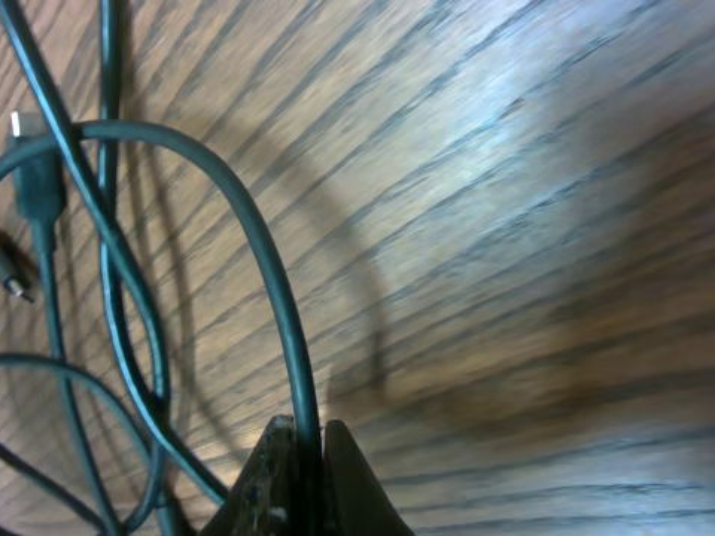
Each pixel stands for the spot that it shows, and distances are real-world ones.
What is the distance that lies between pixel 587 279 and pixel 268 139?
66 mm

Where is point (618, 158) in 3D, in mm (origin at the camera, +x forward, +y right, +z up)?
(75, 39, 16)

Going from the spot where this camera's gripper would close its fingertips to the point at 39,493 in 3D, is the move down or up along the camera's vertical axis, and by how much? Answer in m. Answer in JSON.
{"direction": "down", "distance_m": 0.063}

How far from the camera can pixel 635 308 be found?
79mm

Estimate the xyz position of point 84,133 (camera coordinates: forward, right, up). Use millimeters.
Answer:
(108, -64, 32)

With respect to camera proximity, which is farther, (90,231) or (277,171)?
(90,231)

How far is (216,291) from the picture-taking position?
0.12 meters

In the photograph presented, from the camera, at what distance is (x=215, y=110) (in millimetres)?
106

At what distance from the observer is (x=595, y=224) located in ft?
0.26

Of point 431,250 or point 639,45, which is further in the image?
point 431,250

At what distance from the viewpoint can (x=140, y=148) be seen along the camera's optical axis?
119 millimetres

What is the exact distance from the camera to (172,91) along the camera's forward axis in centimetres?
11.0

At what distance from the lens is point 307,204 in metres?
0.10

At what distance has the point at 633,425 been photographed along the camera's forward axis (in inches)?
3.29

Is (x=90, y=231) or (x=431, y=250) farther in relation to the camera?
(x=90, y=231)

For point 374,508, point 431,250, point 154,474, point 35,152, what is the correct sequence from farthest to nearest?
point 154,474 → point 35,152 → point 431,250 → point 374,508

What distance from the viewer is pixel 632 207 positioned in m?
0.08

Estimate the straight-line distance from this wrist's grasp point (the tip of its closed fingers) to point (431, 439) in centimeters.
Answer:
2.4

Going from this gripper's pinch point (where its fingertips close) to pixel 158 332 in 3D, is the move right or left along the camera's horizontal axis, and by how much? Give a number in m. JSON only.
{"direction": "left", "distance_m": 0.046}

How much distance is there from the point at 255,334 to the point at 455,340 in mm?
49

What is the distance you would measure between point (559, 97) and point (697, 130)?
0.02 m

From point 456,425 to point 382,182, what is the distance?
0.05 m

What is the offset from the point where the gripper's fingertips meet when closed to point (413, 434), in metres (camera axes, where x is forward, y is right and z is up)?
(0.009, 0.019, -0.001)

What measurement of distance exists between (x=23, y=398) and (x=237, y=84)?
0.16 meters

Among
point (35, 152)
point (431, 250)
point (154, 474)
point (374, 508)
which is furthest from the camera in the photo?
point (154, 474)

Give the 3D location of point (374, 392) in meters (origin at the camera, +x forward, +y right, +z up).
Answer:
(0.105, 0.003, -0.027)

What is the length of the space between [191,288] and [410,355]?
60mm
